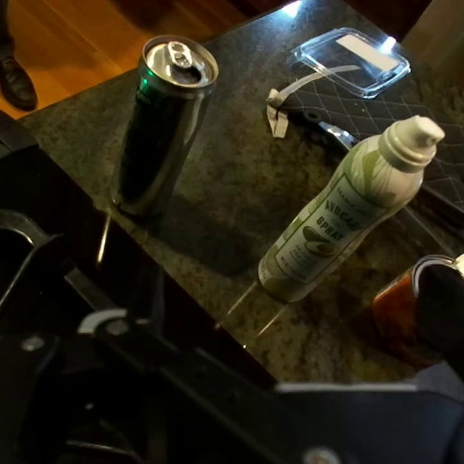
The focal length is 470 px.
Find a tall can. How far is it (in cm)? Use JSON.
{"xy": [164, 128], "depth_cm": 34.4}
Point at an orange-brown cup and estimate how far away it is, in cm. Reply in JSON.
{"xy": [396, 303], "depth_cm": 44.0}
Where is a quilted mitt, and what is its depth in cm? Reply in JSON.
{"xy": [459, 149], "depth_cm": 62.4}
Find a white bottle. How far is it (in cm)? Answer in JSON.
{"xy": [332, 225], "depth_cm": 34.8}
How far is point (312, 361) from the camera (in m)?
0.42
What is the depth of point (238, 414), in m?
0.08
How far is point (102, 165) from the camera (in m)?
0.46
